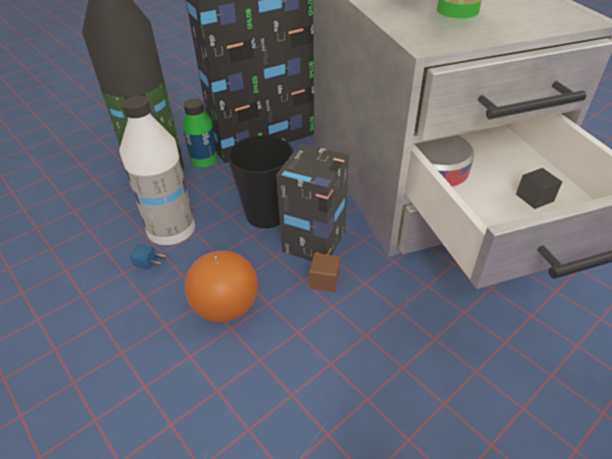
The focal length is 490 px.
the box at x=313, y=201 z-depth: 0.57 m
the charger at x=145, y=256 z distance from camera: 0.62 m
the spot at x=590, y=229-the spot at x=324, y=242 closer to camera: the spot at x=590, y=229
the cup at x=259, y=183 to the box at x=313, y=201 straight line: 0.09 m
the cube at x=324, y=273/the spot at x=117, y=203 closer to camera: the cube at x=324, y=273
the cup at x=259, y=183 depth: 0.62 m
